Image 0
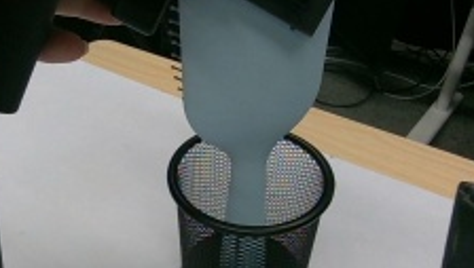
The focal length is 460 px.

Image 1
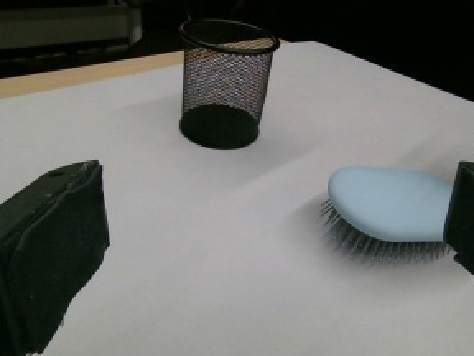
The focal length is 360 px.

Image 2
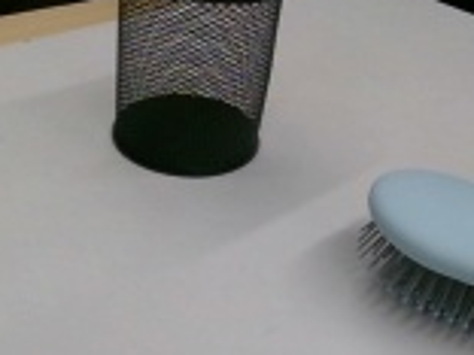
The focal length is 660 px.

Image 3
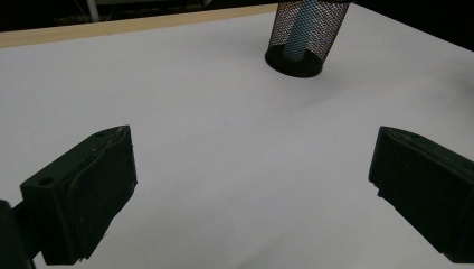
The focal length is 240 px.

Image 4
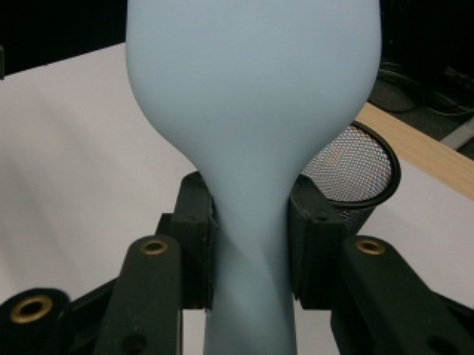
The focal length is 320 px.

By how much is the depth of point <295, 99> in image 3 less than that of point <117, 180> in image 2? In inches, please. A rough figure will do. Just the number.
2
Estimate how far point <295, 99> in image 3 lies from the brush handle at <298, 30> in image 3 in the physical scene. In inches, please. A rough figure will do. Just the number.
3
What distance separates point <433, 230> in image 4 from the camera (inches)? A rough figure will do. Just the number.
12
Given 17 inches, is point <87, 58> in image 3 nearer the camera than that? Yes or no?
Yes
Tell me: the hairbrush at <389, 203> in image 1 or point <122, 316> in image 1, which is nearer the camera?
point <122, 316> in image 1
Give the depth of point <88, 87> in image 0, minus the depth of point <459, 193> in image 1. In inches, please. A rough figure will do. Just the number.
17
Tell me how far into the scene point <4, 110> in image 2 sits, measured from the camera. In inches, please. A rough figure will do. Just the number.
15
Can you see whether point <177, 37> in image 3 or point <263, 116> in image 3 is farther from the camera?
point <177, 37> in image 3
